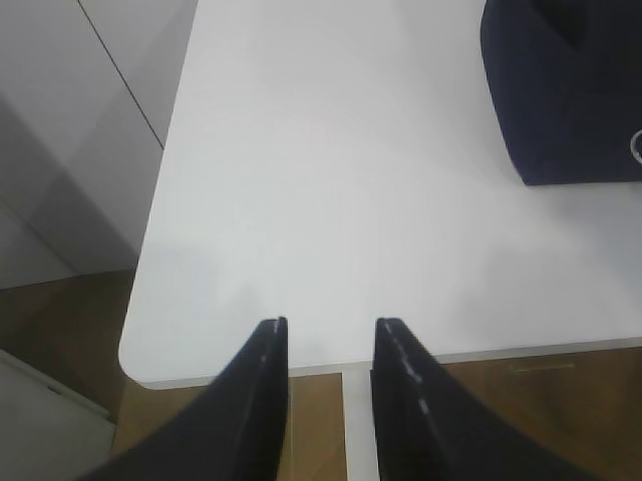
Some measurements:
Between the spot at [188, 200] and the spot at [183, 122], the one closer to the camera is the spot at [188, 200].
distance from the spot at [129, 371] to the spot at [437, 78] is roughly 386 millimetres
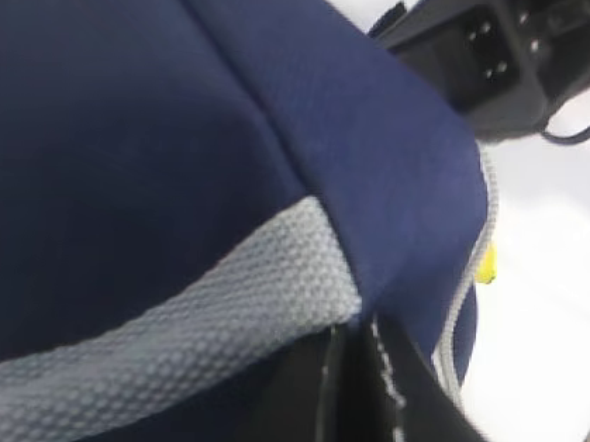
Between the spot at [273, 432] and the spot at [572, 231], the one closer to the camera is the spot at [273, 432].
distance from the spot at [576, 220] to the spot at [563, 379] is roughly 127 millimetres
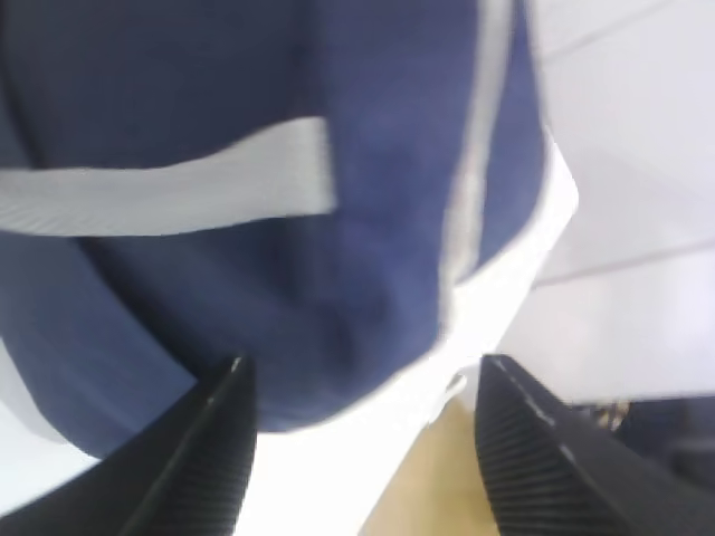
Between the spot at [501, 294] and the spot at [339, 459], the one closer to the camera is the spot at [339, 459].
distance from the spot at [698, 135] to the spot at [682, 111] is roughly 39 millimetres
